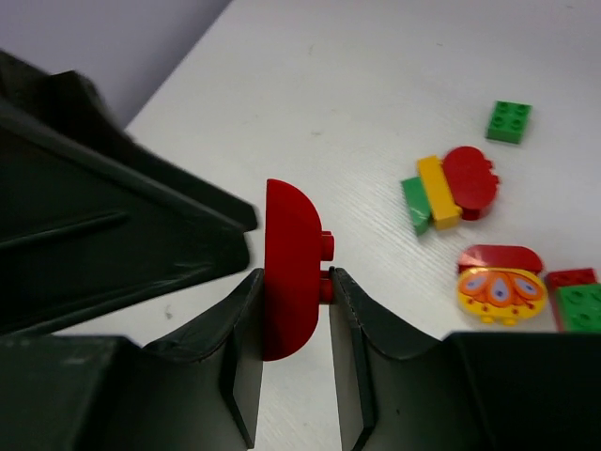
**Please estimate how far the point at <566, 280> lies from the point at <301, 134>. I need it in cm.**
Looks like 29.8 cm.

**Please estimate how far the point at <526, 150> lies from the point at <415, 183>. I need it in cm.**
Looks like 11.1 cm.

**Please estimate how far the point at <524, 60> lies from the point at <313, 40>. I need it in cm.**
Looks like 25.1 cm.

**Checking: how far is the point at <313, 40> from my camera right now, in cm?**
I'd say 48.6 cm.

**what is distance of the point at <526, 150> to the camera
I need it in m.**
Around 0.344 m.

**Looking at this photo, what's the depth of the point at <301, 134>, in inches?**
Looks like 17.4 in.

